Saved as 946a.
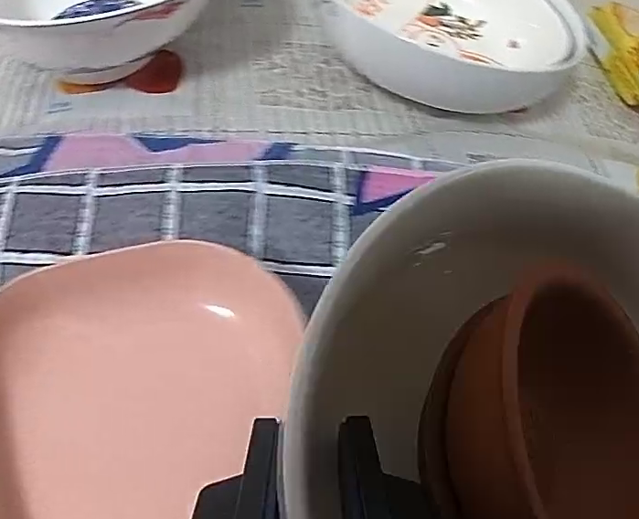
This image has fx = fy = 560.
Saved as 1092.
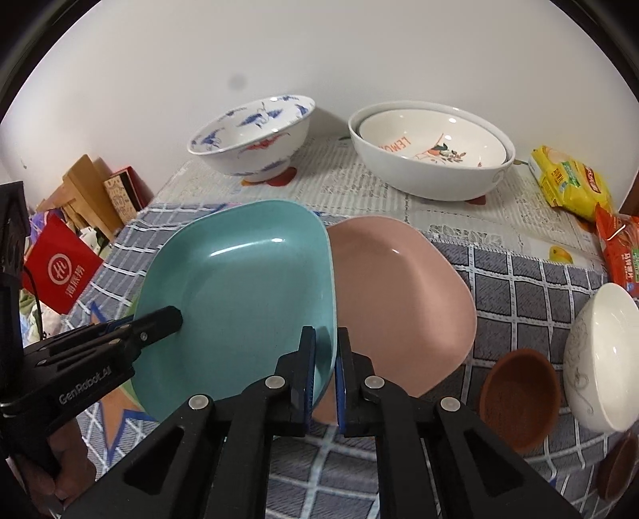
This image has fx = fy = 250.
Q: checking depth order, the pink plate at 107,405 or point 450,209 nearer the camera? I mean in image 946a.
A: Point 450,209.
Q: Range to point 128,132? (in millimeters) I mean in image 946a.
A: 306 mm.
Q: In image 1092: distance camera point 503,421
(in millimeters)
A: 110 mm.
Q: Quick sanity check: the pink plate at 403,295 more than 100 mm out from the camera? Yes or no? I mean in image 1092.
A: Yes.
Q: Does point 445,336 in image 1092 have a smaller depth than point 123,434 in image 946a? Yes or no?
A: Yes.
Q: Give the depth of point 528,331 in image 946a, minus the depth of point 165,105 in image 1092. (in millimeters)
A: -225 mm.
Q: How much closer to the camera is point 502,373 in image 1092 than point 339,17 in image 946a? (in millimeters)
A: 184 mm.
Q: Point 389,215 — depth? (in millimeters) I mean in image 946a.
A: 99 mm.
